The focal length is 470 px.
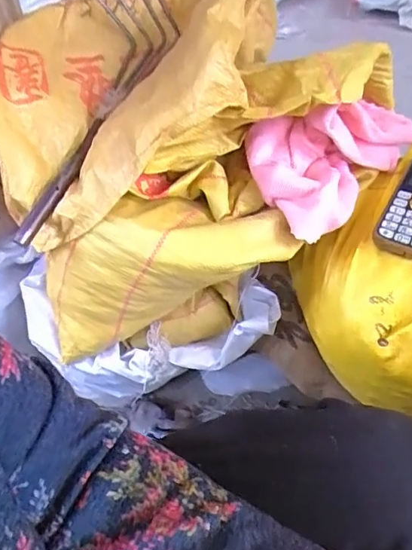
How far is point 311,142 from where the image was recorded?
19.86 inches

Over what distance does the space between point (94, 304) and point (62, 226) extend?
0.300ft

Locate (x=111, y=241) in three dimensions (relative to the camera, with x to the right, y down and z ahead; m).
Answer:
(-0.092, -0.032, 0.478)

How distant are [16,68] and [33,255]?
0.243 meters

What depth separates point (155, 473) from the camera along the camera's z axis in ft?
0.985

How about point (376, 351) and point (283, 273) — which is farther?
point (283, 273)

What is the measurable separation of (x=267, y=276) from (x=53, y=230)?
247mm

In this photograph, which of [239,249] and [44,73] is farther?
[44,73]

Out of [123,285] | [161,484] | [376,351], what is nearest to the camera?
[161,484]

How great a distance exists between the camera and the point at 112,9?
1.894 feet

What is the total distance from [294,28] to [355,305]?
1.465 m

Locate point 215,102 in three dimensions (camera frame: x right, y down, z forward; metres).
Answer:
(0.009, -0.152, 0.432)

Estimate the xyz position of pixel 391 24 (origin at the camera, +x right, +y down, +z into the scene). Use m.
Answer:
(0.621, -0.833, 1.625)

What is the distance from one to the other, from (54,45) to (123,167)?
0.672ft

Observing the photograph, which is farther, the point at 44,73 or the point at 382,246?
the point at 44,73

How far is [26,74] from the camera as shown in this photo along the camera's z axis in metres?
0.516

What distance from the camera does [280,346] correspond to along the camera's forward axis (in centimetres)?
57.1

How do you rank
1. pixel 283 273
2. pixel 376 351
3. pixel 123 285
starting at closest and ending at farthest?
pixel 376 351 < pixel 123 285 < pixel 283 273

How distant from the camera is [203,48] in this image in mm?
420

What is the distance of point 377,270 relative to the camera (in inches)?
18.38

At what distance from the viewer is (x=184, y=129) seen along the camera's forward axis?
421 millimetres

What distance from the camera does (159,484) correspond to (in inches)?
11.57
